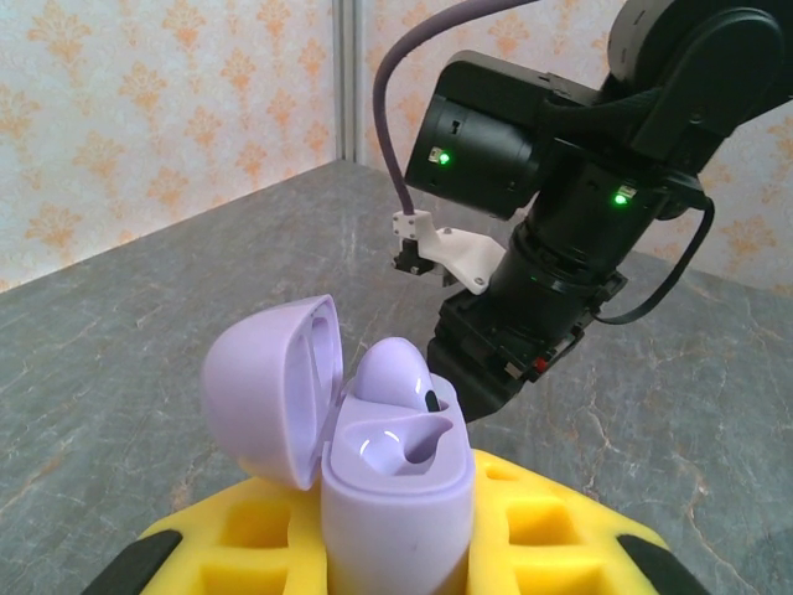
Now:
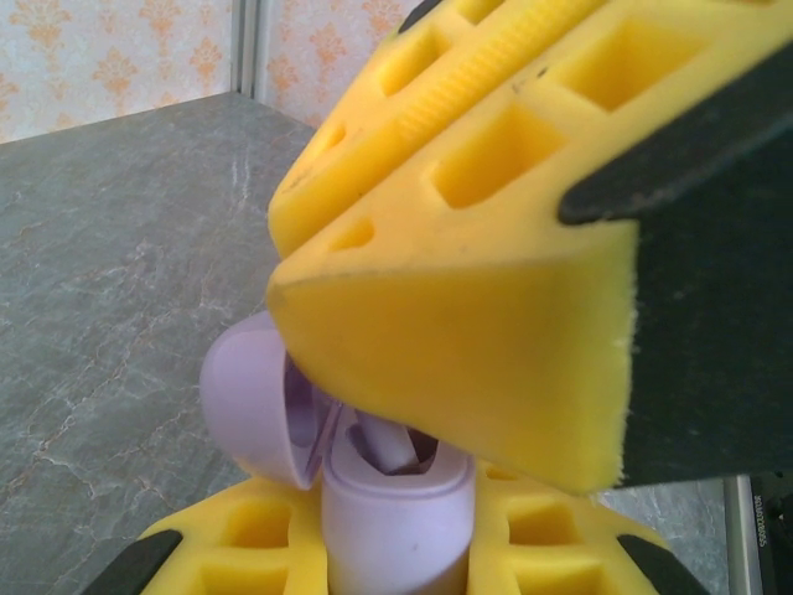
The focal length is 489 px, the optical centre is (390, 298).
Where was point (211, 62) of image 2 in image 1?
[320, 139]
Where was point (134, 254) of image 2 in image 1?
[276, 290]
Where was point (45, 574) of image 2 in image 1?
hidden
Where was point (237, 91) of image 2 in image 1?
[342, 158]
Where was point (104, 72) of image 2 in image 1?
[243, 159]
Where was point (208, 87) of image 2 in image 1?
[319, 159]
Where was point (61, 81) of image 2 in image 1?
[215, 170]
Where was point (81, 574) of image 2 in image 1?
hidden
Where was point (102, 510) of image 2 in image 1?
hidden
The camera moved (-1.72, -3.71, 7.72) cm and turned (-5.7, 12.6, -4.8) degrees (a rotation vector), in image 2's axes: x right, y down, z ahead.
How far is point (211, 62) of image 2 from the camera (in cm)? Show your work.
In image 1: (320, 139)
Lens distortion: small
With the camera's turn undone = (320, 139) rotated by (5.7, -12.6, 4.8) degrees = (217, 61)
Parallax in x = 217 - 211 = 6 px, too small to triangulate
Estimated depth ≈ 68.6 cm
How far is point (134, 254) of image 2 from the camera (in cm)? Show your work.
In image 1: (276, 290)
Lens distortion: small
With the camera's turn undone = (276, 290) rotated by (5.7, -12.6, 4.8) degrees = (156, 223)
Parallax in y = 223 - 254 = -31 px
Pixels from centre = 223 - 298 = -75 px
Depth = (focal length · move down - pixels from centre · move ahead) / parallax = (489 · (-3.71) - (-75) · 7.72) / (-31) = (-1814.19 - (-579)) / (-31) = -1235.19 / (-31) = 39.8 cm
